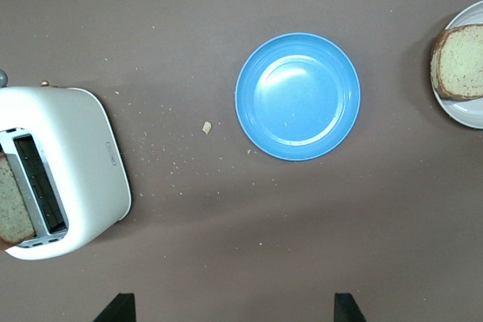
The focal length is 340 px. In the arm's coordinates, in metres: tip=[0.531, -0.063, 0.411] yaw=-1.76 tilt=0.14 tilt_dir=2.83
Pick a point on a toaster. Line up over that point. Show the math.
Toaster: pixel (52, 130)
Spot straight below the gripper: (255, 154)
Offset right in the picture ~ -0.245 m
Offset up in the picture ~ 0.061 m
Picture right, in the arm's axes = (cos(yaw), sin(yaw)) = (cos(-1.76), sin(-1.76)) = (-0.188, -0.982)
Picture up, in the arm's axes = (-sin(yaw), cos(yaw)) = (0.982, -0.188)
Move = offset right * picture right + offset up * picture up = -0.245 * (-0.188, -0.982) + 0.061 * (0.982, -0.188) = (0.106, 0.229) m
New position = tip + move = (0.531, -0.063) + (0.106, 0.229) = (0.637, 0.166) m
Length of the move = sqrt(0.106**2 + 0.229**2) = 0.252 m
Lined up before moving (within 0.02 m)? 0.252 >= 0.02, so no
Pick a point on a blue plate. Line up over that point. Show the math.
Blue plate: pixel (298, 90)
Spot straight below the gripper: (255, 154)
Offset right in the picture ~ 0.071 m
Offset up in the picture ~ 0.105 m
Picture right, in the arm's axes = (cos(yaw), sin(yaw)) = (cos(-1.76), sin(-1.76)) = (-0.188, -0.982)
Picture up, in the arm's axes = (-sin(yaw), cos(yaw)) = (0.982, -0.188)
Move = offset right * picture right + offset up * picture up = 0.071 * (-0.188, -0.982) + 0.105 * (0.982, -0.188) = (0.090, -0.089) m
New position = tip + move = (0.531, -0.063) + (0.090, -0.089) = (0.621, -0.152) m
Length of the move = sqrt(0.090**2 + (-0.089)**2) = 0.127 m
Lined up before moving (within 0.02 m)? 0.127 >= 0.02, so no
